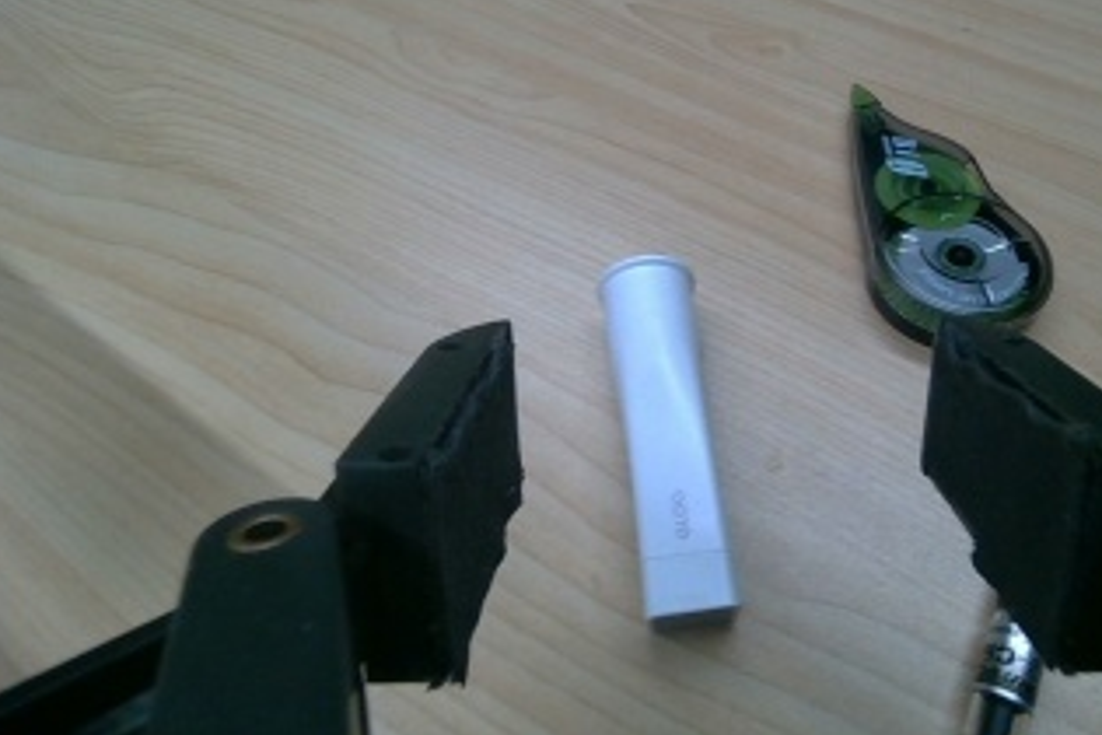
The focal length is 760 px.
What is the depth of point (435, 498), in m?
0.07
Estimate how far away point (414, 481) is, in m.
0.07
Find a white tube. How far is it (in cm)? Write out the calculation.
Pixel: (669, 439)
Endpoints: (643, 256), (693, 616)
Size in pixels = √((693 − 643)² + (616 − 256)²) = 363 px
Actual size ≈ 8.8 cm
Depth = focal length × actual size / size in pixels = 760 × 8.8 / 363 = 18.4 cm
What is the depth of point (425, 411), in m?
0.08
